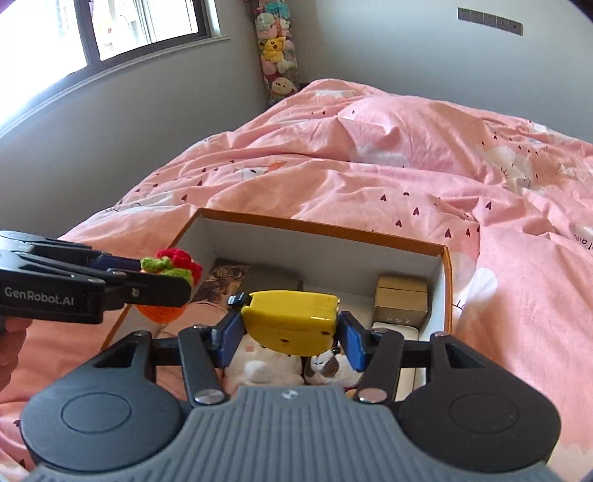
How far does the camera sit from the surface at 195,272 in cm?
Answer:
17.8 cm
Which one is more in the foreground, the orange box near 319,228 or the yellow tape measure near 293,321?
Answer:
The yellow tape measure
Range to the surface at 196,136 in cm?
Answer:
154.7 cm
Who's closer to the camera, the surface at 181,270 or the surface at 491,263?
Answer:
The surface at 181,270
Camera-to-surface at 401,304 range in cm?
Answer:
27.8 cm
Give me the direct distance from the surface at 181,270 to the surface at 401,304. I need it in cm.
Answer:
22.2 cm
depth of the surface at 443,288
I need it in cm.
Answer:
24.9 cm
